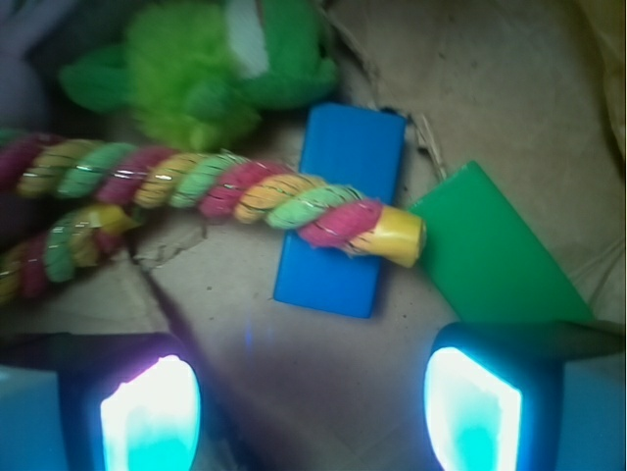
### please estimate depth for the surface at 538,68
Depth: 11 centimeters.

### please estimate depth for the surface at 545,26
Depth: 11 centimeters.

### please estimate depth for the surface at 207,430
Depth: 10 centimeters.

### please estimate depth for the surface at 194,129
Depth: 9 centimeters.

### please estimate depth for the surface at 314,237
Depth: 8 centimeters.

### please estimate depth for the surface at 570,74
Depth: 11 centimeters.

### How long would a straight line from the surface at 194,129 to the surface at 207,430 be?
The distance is about 9 centimeters.

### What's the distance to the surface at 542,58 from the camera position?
Roughly 11 centimeters from the viewpoint.

